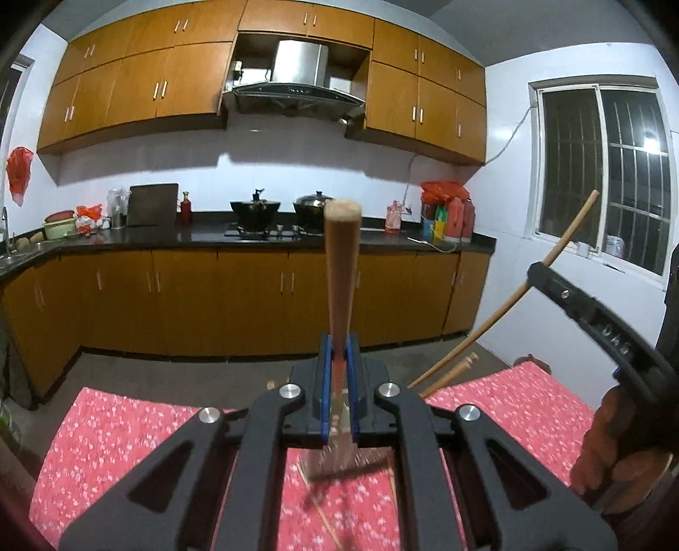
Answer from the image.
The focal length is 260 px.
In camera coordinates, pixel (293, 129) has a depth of 164 centimetres.
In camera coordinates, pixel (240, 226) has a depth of 152 centimetres.
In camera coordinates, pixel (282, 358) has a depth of 158 centimetres.
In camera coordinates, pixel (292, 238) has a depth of 137 centimetres.
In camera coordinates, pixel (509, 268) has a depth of 164 centimetres.
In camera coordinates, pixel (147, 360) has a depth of 125 centimetres.
